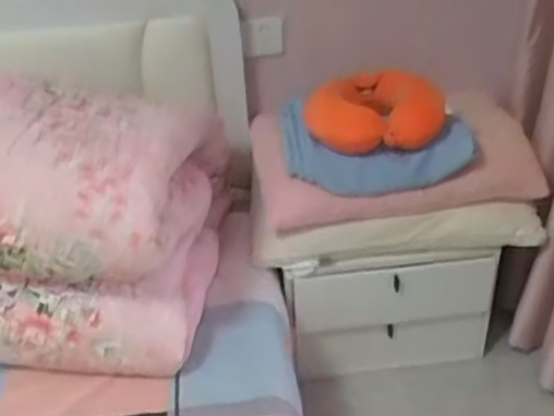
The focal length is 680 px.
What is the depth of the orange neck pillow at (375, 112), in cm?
150.7
